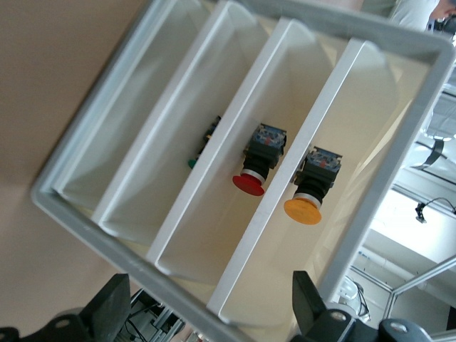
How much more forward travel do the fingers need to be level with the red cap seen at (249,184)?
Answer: 13.9 cm.
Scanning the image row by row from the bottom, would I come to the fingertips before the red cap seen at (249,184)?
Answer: Yes.
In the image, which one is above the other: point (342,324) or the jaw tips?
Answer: The jaw tips.
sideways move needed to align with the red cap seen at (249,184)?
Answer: 3.0 cm right.
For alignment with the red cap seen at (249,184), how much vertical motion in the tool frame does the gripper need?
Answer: 3.9 cm up.
